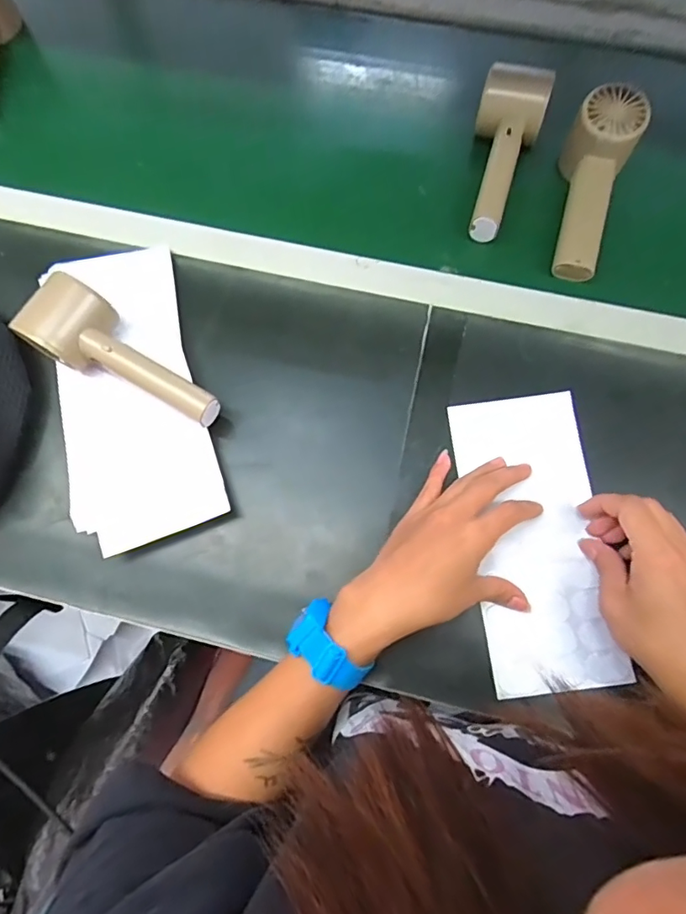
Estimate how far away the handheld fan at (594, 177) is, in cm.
45.1
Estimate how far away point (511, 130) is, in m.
0.430
